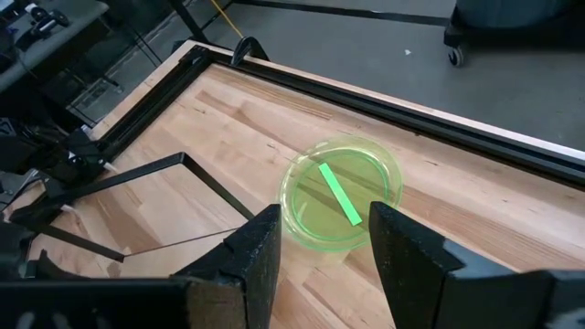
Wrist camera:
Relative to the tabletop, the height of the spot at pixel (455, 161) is 0 cm.
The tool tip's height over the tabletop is 22 cm.
